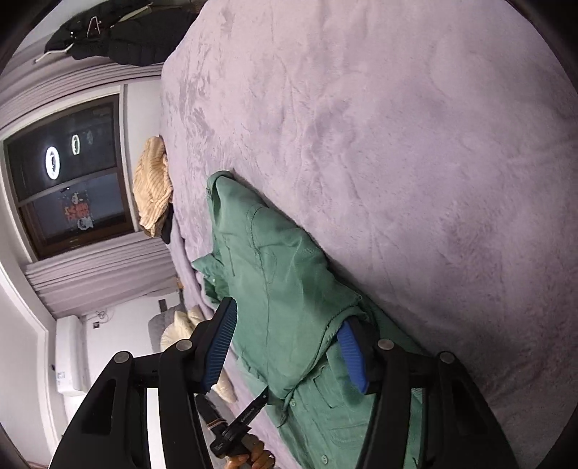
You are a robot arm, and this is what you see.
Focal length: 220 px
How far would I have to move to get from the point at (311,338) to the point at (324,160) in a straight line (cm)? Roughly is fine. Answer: They're about 10 centimeters apart.
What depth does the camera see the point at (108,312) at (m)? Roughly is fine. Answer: 1.79 meters.
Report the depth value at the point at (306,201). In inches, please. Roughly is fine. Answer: It's roughly 5 inches from the lens.
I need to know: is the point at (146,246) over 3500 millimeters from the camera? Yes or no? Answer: no
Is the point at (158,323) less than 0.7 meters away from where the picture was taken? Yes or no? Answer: no
